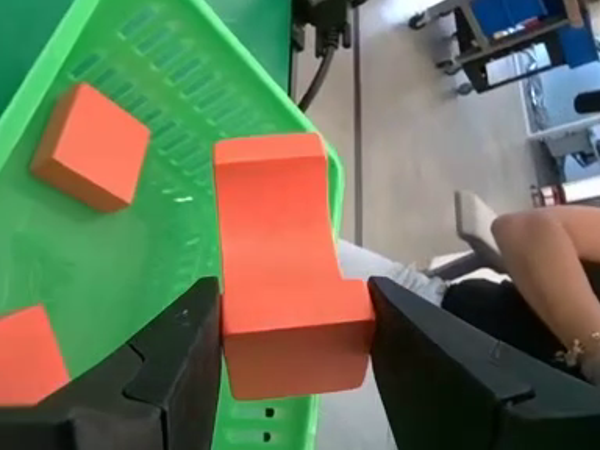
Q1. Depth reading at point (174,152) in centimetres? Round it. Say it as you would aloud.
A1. Nineteen centimetres.

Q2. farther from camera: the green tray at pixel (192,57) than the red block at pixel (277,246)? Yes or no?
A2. Yes.

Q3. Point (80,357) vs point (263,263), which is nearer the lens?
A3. Point (263,263).

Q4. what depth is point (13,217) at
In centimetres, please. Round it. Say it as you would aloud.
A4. Fourteen centimetres.

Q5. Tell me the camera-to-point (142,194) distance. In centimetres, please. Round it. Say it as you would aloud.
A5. Nineteen centimetres.

